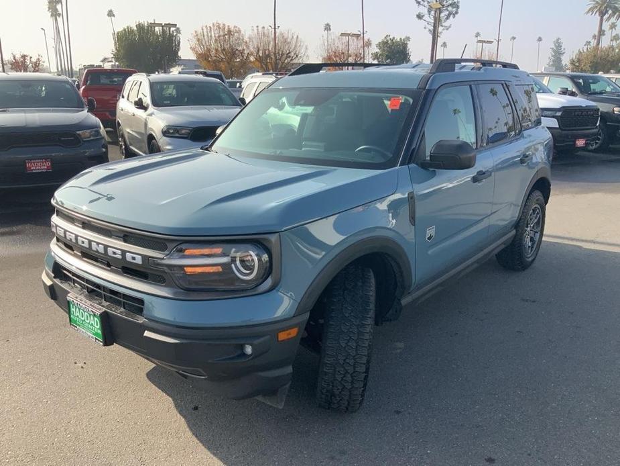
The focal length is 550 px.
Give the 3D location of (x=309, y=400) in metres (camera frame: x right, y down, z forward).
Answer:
(0.00, 0.97, 3.19)

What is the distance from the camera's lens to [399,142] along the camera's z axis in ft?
11.0

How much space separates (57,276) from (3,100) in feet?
19.9

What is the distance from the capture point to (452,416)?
9.97 feet

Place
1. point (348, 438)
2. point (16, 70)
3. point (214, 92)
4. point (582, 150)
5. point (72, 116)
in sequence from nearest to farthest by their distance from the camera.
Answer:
point (348, 438), point (72, 116), point (214, 92), point (582, 150), point (16, 70)

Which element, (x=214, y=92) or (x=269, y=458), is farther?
(x=214, y=92)

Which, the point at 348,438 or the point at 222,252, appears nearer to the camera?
the point at 222,252

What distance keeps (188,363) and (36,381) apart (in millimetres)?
1469

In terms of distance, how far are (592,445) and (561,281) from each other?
2.60 meters

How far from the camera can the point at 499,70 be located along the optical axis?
187 inches

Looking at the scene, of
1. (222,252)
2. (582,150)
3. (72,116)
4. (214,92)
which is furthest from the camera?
(582,150)

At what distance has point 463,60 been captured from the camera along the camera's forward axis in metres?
4.30

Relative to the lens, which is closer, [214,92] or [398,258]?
[398,258]

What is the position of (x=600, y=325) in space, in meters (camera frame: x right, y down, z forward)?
(2.23, 0.71, 4.21)

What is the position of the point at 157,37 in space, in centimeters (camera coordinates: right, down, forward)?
(-1501, -1919, 5384)

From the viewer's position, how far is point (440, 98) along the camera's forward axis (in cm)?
370

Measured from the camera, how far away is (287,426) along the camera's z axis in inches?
116

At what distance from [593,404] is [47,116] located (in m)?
7.07

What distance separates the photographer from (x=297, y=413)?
10.0 feet

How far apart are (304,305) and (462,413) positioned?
1222 millimetres

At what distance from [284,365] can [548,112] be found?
37.9 ft

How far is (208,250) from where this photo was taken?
241cm

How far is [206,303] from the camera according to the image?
7.91 ft
